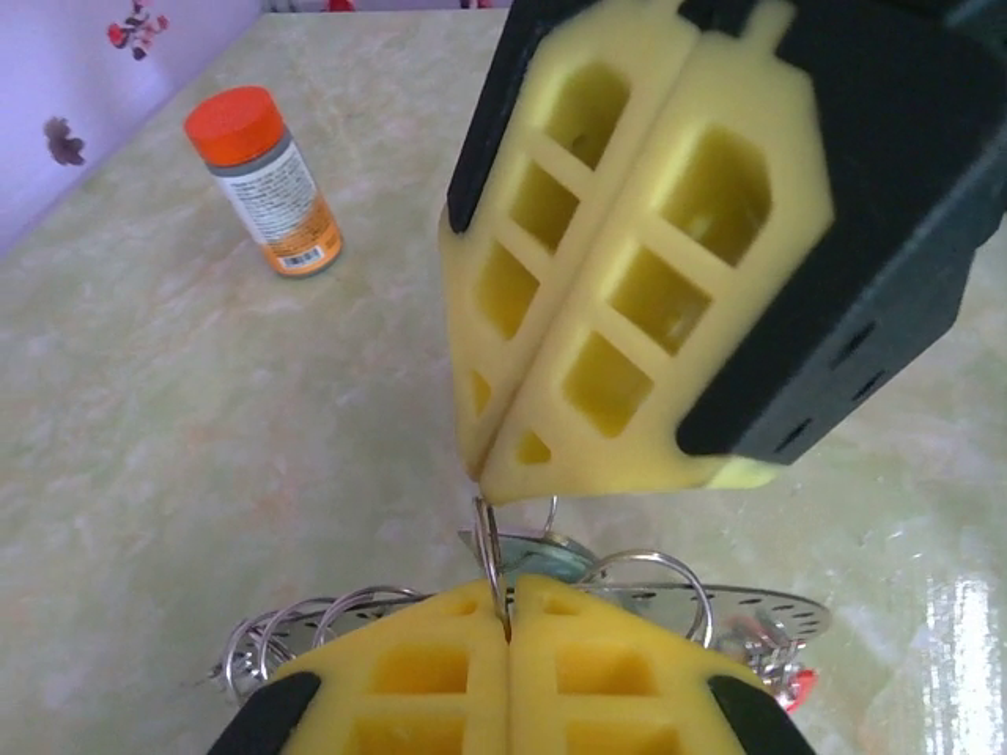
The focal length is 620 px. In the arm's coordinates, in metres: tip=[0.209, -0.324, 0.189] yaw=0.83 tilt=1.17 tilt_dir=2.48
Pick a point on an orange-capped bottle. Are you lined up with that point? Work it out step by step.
Orange-capped bottle: pixel (239, 134)
Going straight down, the gripper lands at: (593, 733)
Gap right in the image ≈ -0.163 m
Gap up in the image ≈ 0.270 m
Image right, in the arm's axes = (cos(yaw), sin(yaw)) = (cos(0.83), sin(0.83)) = (0.675, 0.738)
Image up, in the arm's axes = (-sin(yaw), cos(yaw)) = (-0.738, 0.675)
Move = gap right × image right + gap up × image up = -0.163 × (0.675, 0.738) + 0.270 × (-0.738, 0.675) = (-0.309, 0.062) m
Target = tip + move = (0.209, -0.324) + (-0.309, 0.062) = (-0.100, -0.262) m
Distance to move = √((-0.309)² + 0.062²) = 0.315 m
Lined up (within 0.02 m)? 0.315 ≥ 0.02, so no
